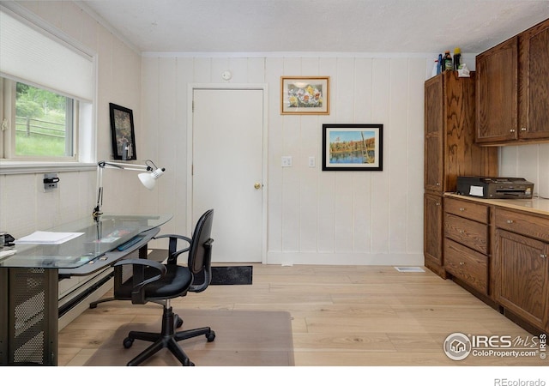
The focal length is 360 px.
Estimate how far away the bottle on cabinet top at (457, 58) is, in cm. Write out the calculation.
Edge pixels: (457, 47), (456, 70)
True size: about 23.3 cm
Apparent size = sqrt((457 - 456)^2 + (70 - 47)^2) = 23 px
Distance = focal length * true size / apparent size = 360 * 23.3 / 23 = 364.7 cm
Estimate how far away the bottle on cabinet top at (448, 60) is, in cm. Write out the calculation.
Edge pixels: (447, 50), (447, 70)
True size: about 20.2 cm
Apparent size = 70 - 50 = 20 px
Distance = focal length * true size / apparent size = 360 * 20.2 / 20 = 363.6 cm
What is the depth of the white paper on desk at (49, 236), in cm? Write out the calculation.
Edge pixels: (15, 242), (83, 232)
True size: about 38.0 cm
Apparent size = sqrt((83 - 15)^2 + (242 - 232)^2) = 69 px
Distance = focal length * true size / apparent size = 360 * 38.0 / 69 = 198.3 cm
